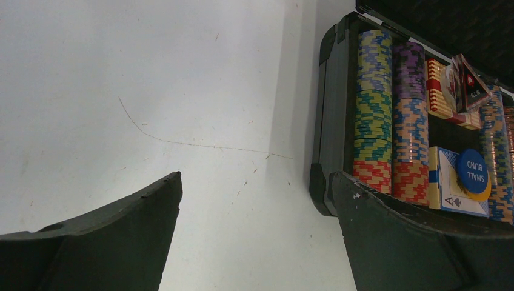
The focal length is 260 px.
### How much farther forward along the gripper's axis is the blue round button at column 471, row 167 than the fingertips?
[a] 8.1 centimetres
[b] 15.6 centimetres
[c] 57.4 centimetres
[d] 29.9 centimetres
a

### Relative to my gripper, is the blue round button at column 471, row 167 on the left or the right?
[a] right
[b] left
a

